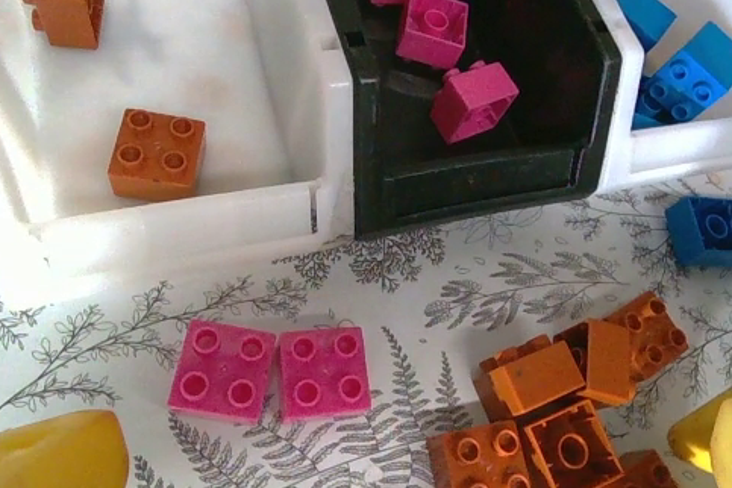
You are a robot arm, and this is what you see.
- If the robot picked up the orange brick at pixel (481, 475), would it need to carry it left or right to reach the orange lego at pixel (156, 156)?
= left
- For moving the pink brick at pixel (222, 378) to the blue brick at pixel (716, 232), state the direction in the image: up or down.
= up
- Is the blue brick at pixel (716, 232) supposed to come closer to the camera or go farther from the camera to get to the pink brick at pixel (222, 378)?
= closer
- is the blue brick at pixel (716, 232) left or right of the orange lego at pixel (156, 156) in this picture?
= right
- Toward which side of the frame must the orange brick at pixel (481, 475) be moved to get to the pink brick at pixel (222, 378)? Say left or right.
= left
